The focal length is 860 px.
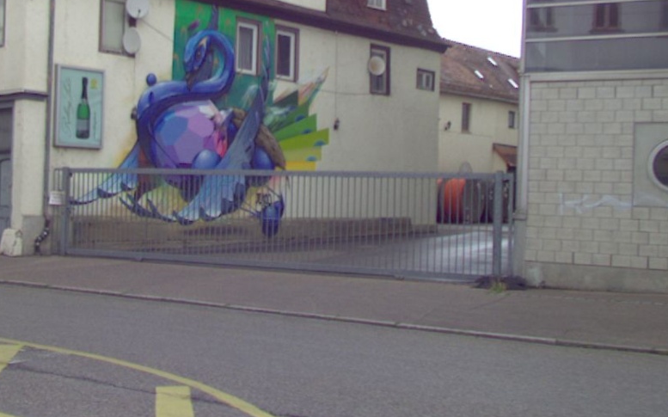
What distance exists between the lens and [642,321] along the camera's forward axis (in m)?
12.0

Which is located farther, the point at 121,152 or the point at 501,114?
the point at 501,114

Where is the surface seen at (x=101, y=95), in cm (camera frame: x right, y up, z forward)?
(-559, 265, 1992)

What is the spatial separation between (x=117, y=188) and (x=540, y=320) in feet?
38.7

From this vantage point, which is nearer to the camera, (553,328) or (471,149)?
(553,328)

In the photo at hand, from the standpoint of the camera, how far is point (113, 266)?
18600 millimetres

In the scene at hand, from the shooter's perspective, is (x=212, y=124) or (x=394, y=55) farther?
(x=394, y=55)

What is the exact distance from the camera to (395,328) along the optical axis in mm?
11315

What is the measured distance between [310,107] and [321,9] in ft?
9.66

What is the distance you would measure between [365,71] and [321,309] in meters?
15.9

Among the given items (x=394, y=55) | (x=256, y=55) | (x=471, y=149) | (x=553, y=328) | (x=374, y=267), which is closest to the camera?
(x=553, y=328)

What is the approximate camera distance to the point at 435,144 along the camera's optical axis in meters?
30.4

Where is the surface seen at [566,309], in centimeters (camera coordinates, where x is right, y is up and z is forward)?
(338, -143, 1334)

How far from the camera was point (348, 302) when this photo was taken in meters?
13.9

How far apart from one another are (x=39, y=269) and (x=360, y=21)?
45.9 feet

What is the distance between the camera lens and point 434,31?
3046 cm

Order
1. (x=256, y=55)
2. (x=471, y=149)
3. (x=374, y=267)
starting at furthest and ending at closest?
1. (x=471, y=149)
2. (x=256, y=55)
3. (x=374, y=267)

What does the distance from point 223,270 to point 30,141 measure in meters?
5.42

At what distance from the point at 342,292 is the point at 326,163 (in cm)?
1155

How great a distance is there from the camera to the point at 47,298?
13.8 m

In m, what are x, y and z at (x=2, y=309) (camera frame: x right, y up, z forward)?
(-4.67, -1.39, 11.64)

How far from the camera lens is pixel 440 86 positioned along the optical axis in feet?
101

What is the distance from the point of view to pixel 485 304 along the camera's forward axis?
1374cm
